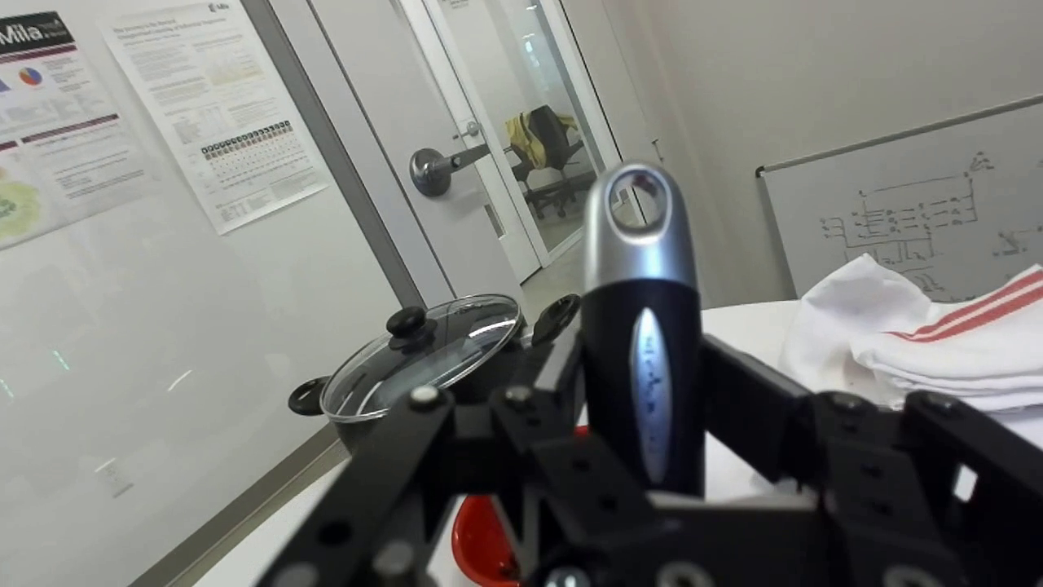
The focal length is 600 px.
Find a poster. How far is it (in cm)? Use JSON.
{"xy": [70, 153], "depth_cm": 207.9}
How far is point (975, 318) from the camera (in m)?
0.475
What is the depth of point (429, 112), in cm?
121.5
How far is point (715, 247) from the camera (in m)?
2.093
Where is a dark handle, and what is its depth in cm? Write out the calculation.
Location: (617, 302)
Edges: (587, 391), (694, 386)
Apparent span = sqrt((694 - 587)^2 + (391 - 386)^2) = 107 px
Real span: about 2.7 cm
Distance = focal length * real span / apparent span = 600 * 2.7 / 107 = 15.1 cm
